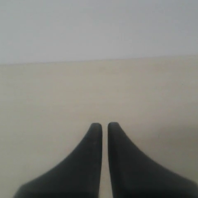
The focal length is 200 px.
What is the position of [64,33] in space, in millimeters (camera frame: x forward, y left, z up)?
(629, 108, 204)

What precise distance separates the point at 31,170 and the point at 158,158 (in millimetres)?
204

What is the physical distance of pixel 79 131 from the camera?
0.399m

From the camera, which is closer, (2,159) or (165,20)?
(2,159)

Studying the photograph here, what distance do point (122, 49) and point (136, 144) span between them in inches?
14.91

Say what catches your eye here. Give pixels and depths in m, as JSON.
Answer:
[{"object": "pale tabletop", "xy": [56, 90], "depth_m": 0.537}]

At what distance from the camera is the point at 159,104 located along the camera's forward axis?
0.450 m

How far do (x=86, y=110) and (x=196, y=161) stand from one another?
236mm

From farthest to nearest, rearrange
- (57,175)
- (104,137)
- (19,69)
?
(19,69) > (104,137) > (57,175)

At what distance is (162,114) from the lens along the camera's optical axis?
1.379 ft

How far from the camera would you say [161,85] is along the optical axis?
1.694 ft

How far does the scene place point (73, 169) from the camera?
0.069 meters

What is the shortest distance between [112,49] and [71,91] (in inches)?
8.69

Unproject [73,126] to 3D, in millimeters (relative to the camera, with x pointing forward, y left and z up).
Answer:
(412, 51, -55)

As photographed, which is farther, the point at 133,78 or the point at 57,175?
the point at 133,78

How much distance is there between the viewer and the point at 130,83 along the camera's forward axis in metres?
0.538

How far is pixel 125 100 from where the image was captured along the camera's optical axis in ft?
1.555

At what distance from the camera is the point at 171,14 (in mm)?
573
